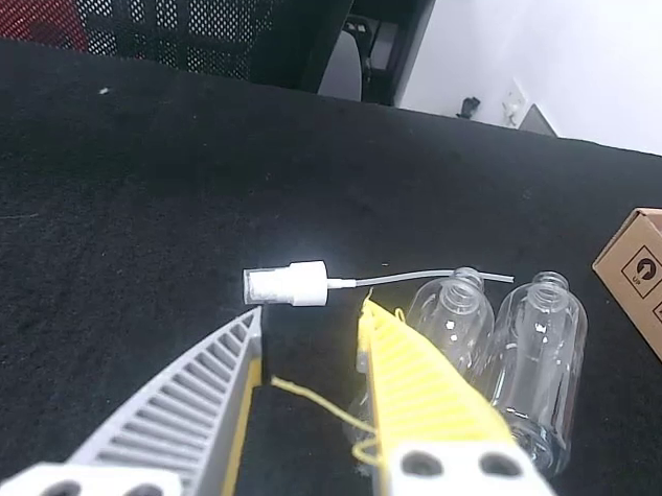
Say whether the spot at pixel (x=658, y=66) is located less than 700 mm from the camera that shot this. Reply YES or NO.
NO.
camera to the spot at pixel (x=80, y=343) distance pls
213 mm.
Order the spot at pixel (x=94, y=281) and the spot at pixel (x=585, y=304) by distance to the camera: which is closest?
The spot at pixel (x=94, y=281) is in front.
